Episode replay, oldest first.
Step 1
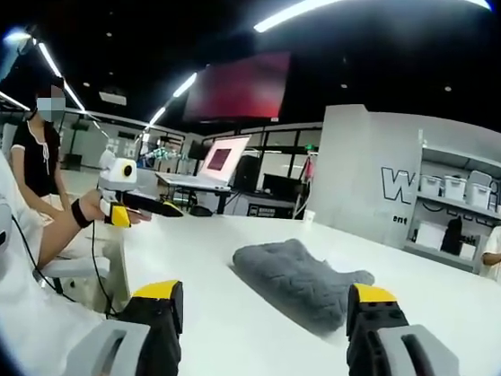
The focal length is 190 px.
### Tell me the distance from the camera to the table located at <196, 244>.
43.8 cm

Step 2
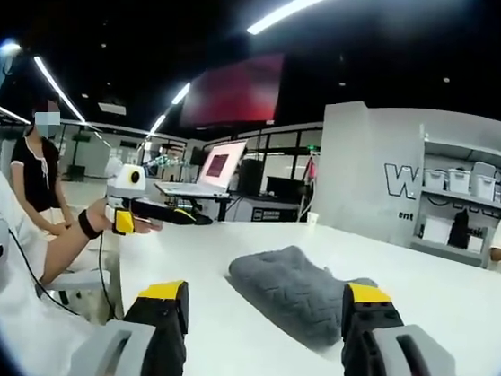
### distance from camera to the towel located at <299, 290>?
23.1 cm

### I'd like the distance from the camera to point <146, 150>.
544.0 cm

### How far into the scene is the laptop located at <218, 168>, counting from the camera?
86.6 cm

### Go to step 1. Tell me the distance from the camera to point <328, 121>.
283.4 cm

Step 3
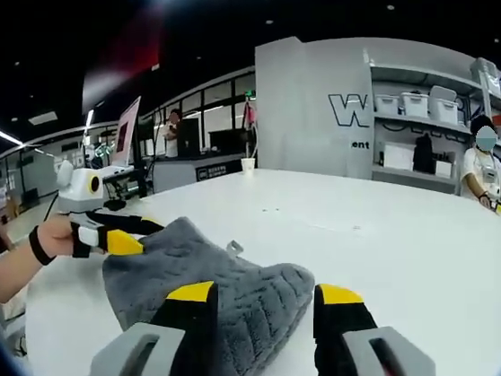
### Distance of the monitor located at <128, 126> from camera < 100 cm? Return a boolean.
true

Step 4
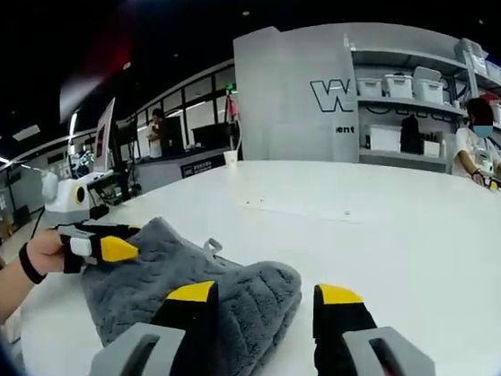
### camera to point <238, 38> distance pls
226.3 cm

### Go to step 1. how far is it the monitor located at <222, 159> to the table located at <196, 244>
51.3 cm

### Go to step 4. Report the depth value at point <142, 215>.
45.7 cm

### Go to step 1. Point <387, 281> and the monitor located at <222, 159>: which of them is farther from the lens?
the monitor located at <222, 159>

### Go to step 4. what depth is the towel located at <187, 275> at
15.5 cm

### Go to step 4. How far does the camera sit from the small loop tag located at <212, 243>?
22.7 cm

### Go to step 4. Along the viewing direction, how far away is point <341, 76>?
194.9 cm

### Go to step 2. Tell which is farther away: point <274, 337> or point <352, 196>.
point <352, 196>

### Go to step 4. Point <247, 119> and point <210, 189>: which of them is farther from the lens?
point <247, 119>

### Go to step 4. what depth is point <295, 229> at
30.8 cm

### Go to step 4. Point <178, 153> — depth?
245.3 cm

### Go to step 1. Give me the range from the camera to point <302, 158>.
398.7 cm

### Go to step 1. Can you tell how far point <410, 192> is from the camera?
190.5 cm

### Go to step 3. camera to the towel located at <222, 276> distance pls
17.5 cm

